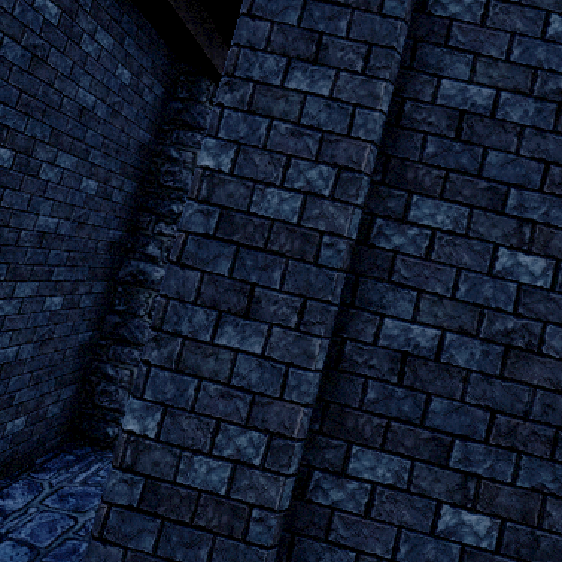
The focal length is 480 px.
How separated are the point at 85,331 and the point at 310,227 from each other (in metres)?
5.57

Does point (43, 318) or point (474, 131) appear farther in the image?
point (43, 318)

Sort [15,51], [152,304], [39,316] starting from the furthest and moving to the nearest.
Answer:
[152,304] → [39,316] → [15,51]

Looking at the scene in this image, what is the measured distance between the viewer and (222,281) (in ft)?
8.99

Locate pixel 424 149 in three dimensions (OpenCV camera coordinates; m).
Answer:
(0.87, -0.80, 2.74)

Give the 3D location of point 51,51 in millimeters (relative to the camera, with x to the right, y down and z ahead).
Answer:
(-2285, -2350, 5008)

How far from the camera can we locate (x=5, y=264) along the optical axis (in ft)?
17.7

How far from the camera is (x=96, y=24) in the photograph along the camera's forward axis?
5.48 metres

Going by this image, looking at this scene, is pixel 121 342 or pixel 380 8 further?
pixel 121 342

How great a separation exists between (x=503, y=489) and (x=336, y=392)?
1.09 metres

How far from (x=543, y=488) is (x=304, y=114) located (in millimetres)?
2519

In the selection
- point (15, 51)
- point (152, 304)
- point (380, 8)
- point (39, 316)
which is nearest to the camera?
point (380, 8)

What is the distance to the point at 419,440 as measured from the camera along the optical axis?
2756mm

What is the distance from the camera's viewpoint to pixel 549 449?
2.63 metres

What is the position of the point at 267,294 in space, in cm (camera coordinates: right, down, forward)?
(-6, 6, 270)

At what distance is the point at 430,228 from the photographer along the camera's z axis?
108 inches

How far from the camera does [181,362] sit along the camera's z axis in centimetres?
278

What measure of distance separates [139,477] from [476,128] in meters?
2.74

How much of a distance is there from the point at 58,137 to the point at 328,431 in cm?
452

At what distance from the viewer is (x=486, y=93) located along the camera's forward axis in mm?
2668

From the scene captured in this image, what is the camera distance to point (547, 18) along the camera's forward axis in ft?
8.53

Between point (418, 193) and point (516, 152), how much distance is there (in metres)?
0.65

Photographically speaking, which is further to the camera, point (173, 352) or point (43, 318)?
point (43, 318)
